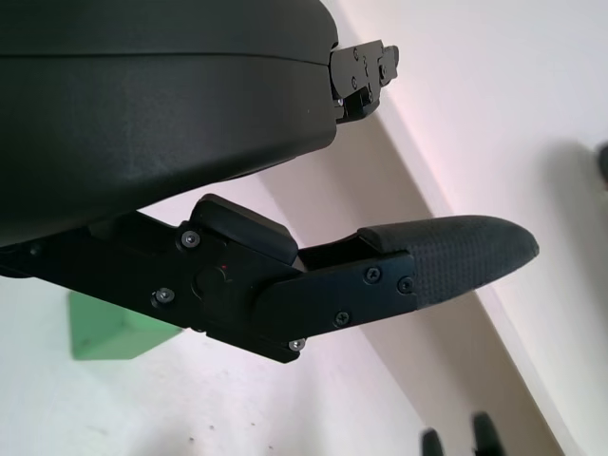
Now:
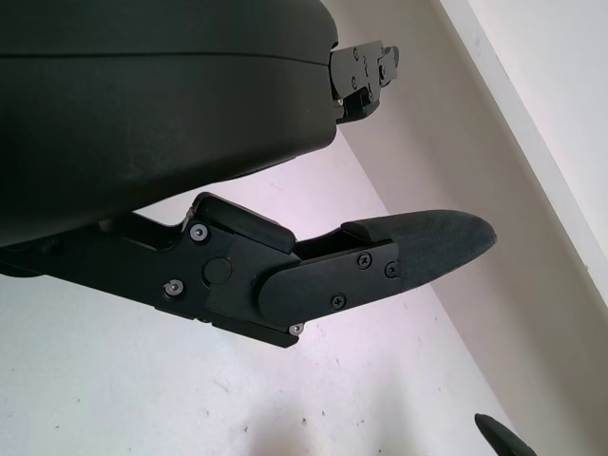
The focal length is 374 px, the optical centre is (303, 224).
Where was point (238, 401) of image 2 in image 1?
[118, 439]
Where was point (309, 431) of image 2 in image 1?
[196, 448]
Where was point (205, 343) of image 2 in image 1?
[78, 390]
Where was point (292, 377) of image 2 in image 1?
[177, 401]
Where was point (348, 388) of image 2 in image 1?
[238, 397]
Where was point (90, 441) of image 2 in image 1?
out of view
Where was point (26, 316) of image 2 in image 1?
out of view
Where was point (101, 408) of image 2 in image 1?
out of view
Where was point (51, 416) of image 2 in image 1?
out of view
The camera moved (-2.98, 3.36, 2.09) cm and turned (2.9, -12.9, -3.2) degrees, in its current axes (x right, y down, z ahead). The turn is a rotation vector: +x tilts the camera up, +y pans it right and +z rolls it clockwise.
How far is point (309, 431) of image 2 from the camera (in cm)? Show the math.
Match in image 1: (196, 448)
Lens distortion: small
Corrected for the turn = (196, 448) rotated by (-2.9, 12.9, 3.2) degrees = (268, 460)
Parallax in x = 268 − 309 = -41 px
Pixels from centre = 268 − 303 = -35 px
Depth = (focal length × move right − pixels from centre × move ahead) ÷ parallax = (374 × (-2.98) − (-35) × 2.09) ÷ (-41) = (-1114.52 − (-73.15)) ÷ (-41) = -1041.37 ÷ (-41) = 25.4 cm
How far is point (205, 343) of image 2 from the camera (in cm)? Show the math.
Match in image 1: (78, 390)
Lens distortion: small
Corrected for the turn = (78, 390) rotated by (-2.9, 12.9, 3.2) degrees = (169, 385)
Parallax in y = 385 − 343 = 42 px
Pixels from centre = 385 − 224 = 161 px
Depth = (focal length × move down − pixels from centre × move ahead) ÷ parallax = (374 × 3.36 − 161 × 2.09) ÷ 42 = (1256.64 − 336.49) ÷ 42 = 920.15 ÷ 42 = 21.9 cm
